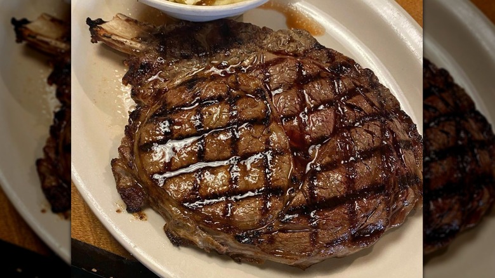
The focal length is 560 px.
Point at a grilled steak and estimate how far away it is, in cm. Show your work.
Position in the image: (259, 141)
Edge pixels: (92, 40), (419, 202)
Size in the image = √((419 − 92)² + (202 − 40)²) = 365 px
Real size ≈ 26.0 cm
Distance from the camera = focal length × real size / size in the image = 560 × 26.0 / 365 = 39.9 cm
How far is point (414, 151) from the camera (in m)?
0.414
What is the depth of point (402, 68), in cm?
45.5
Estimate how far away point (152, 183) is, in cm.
38.7
